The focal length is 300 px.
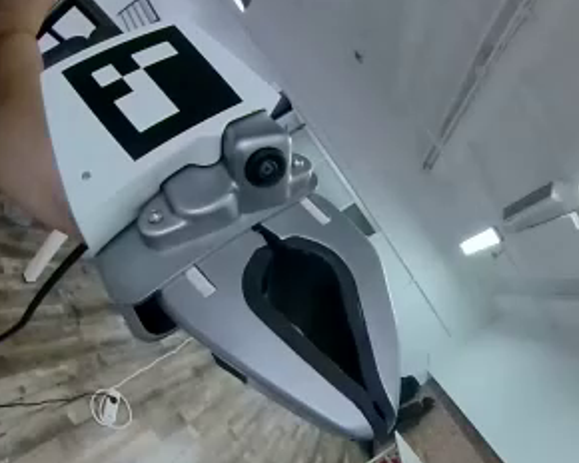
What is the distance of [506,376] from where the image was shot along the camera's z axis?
2.243 m

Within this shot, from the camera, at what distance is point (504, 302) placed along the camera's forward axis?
3.417 meters

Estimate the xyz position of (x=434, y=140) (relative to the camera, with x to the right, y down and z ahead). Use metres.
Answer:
(1.710, -1.238, 3.637)

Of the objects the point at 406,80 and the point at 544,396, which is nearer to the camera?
the point at 544,396

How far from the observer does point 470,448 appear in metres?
1.824

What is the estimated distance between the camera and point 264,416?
6.866 ft

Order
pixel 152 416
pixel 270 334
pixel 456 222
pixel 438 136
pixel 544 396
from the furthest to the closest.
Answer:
1. pixel 456 222
2. pixel 438 136
3. pixel 544 396
4. pixel 152 416
5. pixel 270 334

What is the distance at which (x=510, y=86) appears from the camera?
2.095m

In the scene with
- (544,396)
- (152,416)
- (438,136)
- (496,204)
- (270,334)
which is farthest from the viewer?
(438,136)

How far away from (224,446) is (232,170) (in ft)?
6.295

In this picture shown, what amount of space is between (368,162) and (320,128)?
84.6cm

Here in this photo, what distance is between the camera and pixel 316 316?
0.450ft

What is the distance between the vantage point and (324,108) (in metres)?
4.513

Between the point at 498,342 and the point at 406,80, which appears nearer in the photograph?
the point at 498,342

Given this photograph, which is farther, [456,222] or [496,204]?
[456,222]

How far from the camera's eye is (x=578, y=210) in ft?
4.532

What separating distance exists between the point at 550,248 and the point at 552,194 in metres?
1.005

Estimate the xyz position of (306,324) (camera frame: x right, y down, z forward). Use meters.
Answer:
(0.007, 0.043, 0.141)

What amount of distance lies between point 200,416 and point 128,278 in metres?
1.880

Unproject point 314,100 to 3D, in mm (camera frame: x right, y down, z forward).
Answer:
(273, -1854, 4481)

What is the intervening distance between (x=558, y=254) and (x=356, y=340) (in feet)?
9.904

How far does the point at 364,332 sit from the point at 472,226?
425.2 cm

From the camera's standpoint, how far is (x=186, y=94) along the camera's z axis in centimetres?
13.4
